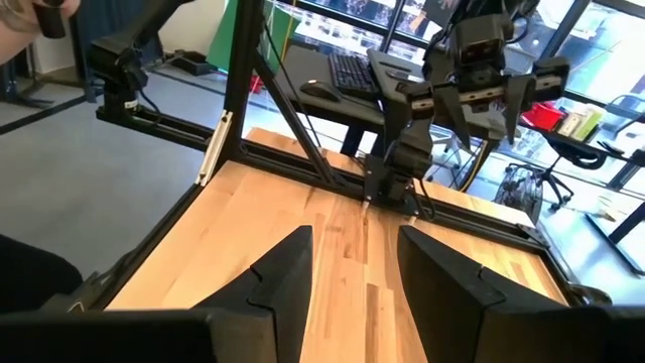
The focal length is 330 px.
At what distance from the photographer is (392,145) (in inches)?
25.69

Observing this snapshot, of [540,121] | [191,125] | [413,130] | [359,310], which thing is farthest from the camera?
[540,121]

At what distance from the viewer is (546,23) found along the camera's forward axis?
332.1 cm

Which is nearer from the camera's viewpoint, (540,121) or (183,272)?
(183,272)

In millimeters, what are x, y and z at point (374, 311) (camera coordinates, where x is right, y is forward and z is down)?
(67, 476, 188)

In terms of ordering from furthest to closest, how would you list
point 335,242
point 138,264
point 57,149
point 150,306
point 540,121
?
point 540,121
point 57,149
point 335,242
point 138,264
point 150,306

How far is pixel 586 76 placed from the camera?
3444mm

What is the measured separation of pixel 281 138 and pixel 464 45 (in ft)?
1.716

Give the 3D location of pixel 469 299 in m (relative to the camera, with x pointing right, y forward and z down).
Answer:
(0.027, 0.063, 0.023)

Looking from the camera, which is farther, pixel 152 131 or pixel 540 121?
pixel 540 121

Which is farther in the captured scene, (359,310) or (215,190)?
(215,190)

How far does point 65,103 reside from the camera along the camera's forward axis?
6.963 feet

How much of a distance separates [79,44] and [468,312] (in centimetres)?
290.5

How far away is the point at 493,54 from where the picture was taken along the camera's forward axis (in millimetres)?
385

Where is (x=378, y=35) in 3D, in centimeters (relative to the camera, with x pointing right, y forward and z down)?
(52.3, 341.5, -154.1)

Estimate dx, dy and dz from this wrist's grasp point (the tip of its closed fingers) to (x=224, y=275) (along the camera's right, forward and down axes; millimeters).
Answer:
(-156, 343, 111)

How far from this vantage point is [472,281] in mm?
67

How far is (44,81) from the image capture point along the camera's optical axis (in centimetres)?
226.8

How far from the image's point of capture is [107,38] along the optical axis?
575mm

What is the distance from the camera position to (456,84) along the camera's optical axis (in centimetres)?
40.9

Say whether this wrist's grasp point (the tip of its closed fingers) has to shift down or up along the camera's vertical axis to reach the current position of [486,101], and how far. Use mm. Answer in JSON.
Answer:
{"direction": "up", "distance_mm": 122}

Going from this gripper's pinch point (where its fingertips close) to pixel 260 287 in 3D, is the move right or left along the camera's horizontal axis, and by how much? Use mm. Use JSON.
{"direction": "left", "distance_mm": 24}

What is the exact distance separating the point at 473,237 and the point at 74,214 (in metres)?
1.644

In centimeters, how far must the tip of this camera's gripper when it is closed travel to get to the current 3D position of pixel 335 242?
47.4

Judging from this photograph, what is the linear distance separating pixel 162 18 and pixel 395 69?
841 millimetres

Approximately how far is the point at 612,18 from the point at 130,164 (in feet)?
14.491

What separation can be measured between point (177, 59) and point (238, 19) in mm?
2950
